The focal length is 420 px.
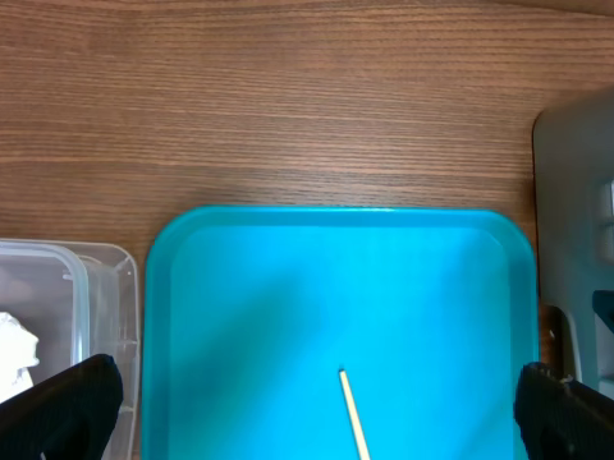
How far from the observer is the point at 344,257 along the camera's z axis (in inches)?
12.86

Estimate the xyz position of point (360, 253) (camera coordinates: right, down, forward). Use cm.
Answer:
(4.2, 1.9, 32.9)

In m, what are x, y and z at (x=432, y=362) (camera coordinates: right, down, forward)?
(0.101, 0.106, 0.329)

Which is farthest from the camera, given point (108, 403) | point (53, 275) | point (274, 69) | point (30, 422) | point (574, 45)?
point (574, 45)

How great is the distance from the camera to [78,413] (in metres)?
0.081

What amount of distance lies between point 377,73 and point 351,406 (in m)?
0.269

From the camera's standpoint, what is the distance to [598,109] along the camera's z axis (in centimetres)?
29.5

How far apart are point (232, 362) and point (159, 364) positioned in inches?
2.01

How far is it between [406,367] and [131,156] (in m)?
0.266

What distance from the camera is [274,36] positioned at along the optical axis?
33.6 cm

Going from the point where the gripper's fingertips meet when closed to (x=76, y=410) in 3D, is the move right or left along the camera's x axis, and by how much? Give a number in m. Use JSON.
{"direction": "left", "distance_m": 0.046}

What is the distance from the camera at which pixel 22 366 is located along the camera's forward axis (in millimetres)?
239

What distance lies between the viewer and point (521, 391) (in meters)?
0.093

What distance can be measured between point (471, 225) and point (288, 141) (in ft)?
0.540

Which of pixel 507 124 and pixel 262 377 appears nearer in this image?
pixel 262 377

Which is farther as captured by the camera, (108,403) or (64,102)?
(64,102)

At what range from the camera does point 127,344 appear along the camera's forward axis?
30.0cm

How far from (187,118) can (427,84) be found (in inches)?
7.89

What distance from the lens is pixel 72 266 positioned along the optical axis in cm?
20.7

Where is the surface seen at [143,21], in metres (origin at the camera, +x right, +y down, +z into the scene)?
(-0.126, -0.162, 0.323)

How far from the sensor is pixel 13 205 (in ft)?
0.988

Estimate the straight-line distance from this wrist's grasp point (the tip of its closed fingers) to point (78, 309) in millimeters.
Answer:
156

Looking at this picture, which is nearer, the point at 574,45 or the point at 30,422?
the point at 30,422

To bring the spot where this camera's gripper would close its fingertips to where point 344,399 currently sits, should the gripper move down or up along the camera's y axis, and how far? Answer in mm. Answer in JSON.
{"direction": "down", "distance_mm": 96}

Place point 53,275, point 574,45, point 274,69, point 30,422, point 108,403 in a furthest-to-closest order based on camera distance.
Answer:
point 574,45, point 274,69, point 53,275, point 108,403, point 30,422

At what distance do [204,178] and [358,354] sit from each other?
0.181m

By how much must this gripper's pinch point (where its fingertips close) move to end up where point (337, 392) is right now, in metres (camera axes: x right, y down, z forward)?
(0.021, 0.091, 0.222)
